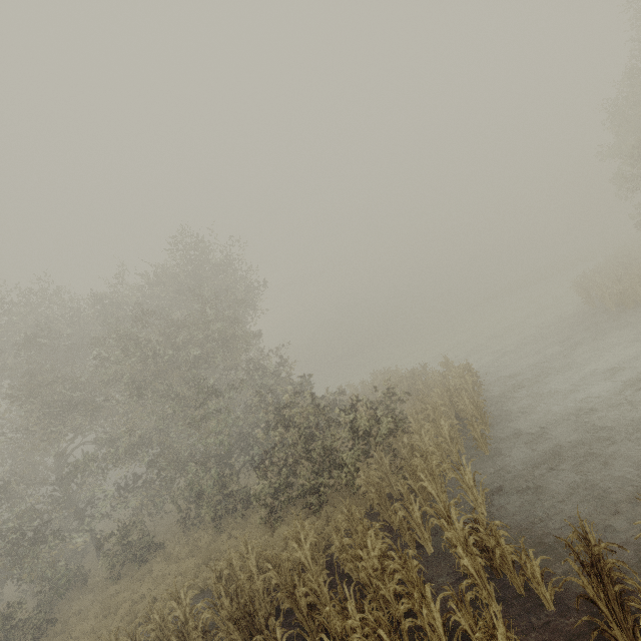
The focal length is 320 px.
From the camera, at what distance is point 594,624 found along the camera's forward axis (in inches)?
211

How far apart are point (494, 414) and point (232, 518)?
1342 cm

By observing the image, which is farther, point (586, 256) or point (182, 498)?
point (586, 256)

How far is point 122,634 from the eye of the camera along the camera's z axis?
1146 cm

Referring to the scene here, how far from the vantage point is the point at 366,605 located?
6.28m

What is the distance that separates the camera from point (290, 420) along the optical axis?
1326 centimetres

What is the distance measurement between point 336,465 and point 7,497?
16.4 metres

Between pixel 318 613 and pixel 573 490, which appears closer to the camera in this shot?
pixel 318 613

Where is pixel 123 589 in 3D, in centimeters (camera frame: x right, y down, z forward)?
(-859, 1173, 1398)

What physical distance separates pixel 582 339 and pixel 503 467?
12584mm

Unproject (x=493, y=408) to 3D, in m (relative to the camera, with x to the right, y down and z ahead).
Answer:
(8.17, 4.15, 15.16)

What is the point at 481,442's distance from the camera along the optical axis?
11625 millimetres

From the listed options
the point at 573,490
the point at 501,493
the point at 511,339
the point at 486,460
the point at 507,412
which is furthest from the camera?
the point at 511,339

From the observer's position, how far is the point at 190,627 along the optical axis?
26.2 ft

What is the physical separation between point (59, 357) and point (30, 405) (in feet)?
9.50

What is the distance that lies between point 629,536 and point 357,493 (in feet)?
27.4

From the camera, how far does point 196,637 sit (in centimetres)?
786

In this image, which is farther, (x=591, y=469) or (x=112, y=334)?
(x=112, y=334)

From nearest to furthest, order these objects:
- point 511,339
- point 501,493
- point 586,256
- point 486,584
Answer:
point 486,584 → point 501,493 → point 511,339 → point 586,256

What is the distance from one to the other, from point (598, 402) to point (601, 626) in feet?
30.2

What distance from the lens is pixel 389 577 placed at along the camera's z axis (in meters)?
7.11

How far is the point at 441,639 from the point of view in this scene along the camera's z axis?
210 inches
